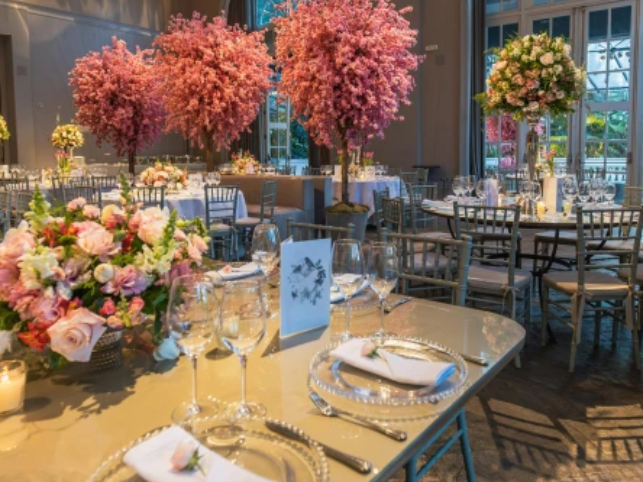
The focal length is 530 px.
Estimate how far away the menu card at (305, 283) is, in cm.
138.3
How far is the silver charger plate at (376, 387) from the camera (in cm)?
103.9
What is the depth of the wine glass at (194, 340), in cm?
96.0
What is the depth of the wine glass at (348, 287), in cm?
141.6
